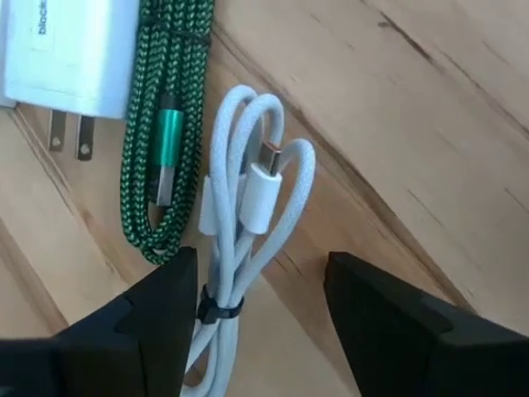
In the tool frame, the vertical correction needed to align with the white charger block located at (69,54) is 5.9cm up.
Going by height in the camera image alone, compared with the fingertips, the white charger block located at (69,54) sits higher.
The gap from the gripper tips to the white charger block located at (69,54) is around 8.2cm.
